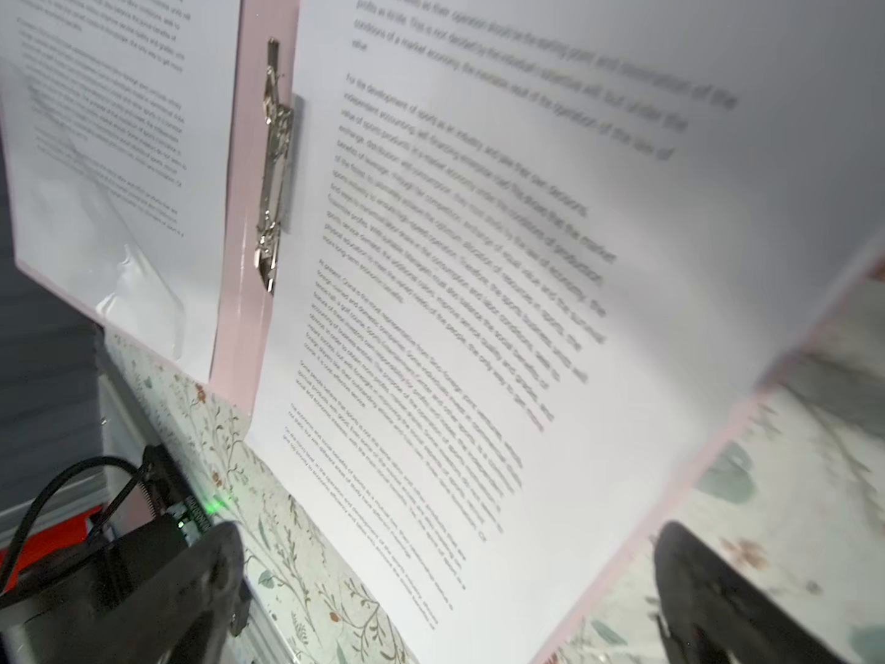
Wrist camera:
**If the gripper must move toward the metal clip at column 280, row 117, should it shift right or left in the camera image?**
left

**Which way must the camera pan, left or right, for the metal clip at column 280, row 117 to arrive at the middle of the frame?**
left

